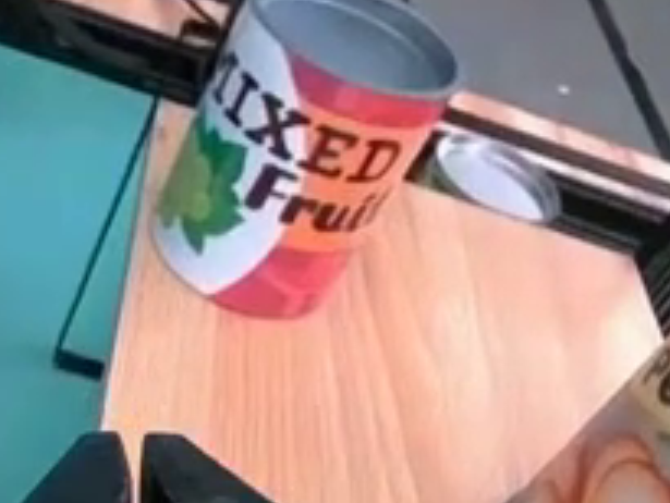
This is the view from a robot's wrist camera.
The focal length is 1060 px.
Query: In this picture, how far from the camera is the spot at pixel (423, 1)?
Options: 7.199 meters | 4.809 meters | 3.213 meters | 2.147 meters
Result: 3.213 meters
Query: Tell me: the spot at pixel (537, 253) or the spot at pixel (129, 86), which is nearer the camera?
Options: the spot at pixel (129, 86) | the spot at pixel (537, 253)
Result: the spot at pixel (537, 253)
Query: Estimate how far from the lens the spot at pixel (599, 115) is.
Options: 0.971 meters | 3.051 meters | 1.721 meters
Result: 3.051 meters
Query: Identify whichever of the spot at pixel (609, 8) and the spot at pixel (459, 331) lies farther from the camera.
Options: the spot at pixel (459, 331) | the spot at pixel (609, 8)
Result: the spot at pixel (609, 8)
Query: How far would I have to move to get from the spot at pixel (599, 115) to the spot at pixel (129, 86) in a straight line?
Options: 0.545 meters | 1.173 meters | 0.254 meters | 2.523 meters
Result: 2.523 meters
Query: What distance is the spot at pixel (240, 370) from the camera at?
Options: 0.567 meters | 0.308 meters
Result: 0.308 meters
